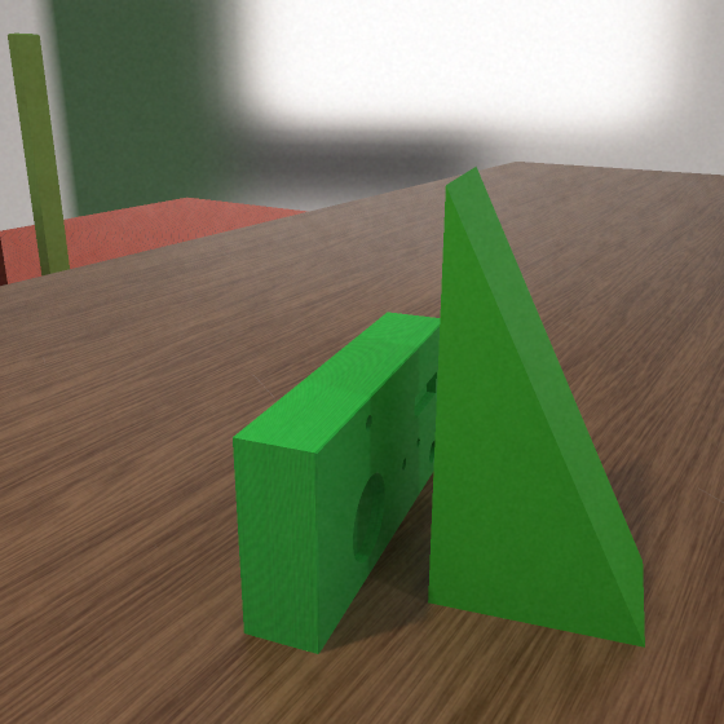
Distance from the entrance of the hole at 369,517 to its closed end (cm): 0.5 cm
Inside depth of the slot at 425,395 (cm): 0.4 cm
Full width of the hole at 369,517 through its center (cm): 3.0 cm
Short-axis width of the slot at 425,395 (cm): 1.0 cm
